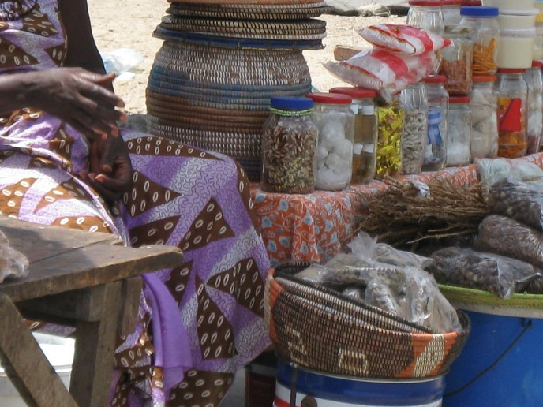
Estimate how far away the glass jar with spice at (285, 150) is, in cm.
428.1
